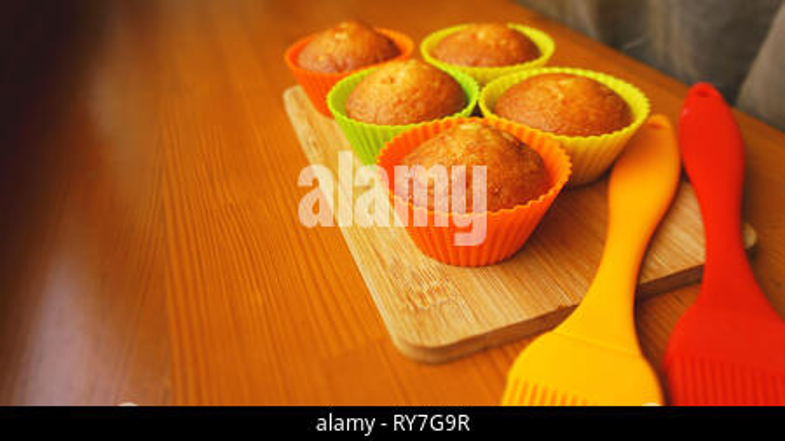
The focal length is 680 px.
**How wide does the yellow silicone cupcake mold at column 580, row 145 measure, in cm? Roughly is fine.**
It measures about 6 cm.

**Determine whether the yellow silicone cupcake mold at column 580, row 145 or the silicone cupcake liner at column 498, row 222 is closer to the camera.**
It looks like the silicone cupcake liner is nearer.

**What's the grasp width for the silicone cupcake liner at column 498, row 222, in cm? Roughly is fine.**
6 cm wide.

